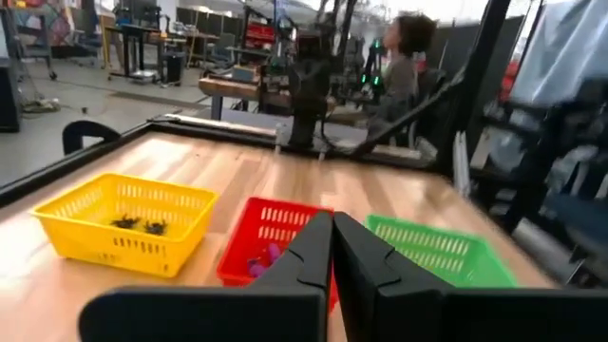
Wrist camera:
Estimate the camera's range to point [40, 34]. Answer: 4.76 m
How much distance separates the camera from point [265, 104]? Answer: 1.79 m
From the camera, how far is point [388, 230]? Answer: 0.40 m
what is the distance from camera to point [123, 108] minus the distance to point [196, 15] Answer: -0.98 m
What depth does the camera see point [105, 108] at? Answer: 3.83 m
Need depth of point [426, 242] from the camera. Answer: 0.40 m
